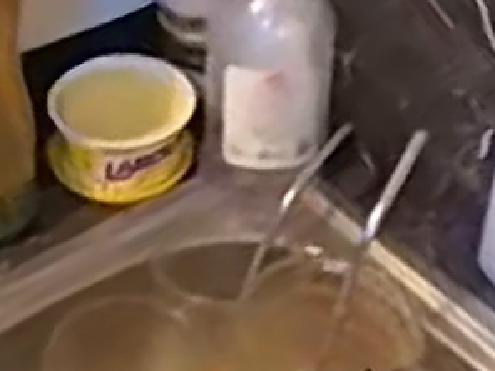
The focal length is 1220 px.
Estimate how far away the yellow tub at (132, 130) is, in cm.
75.0
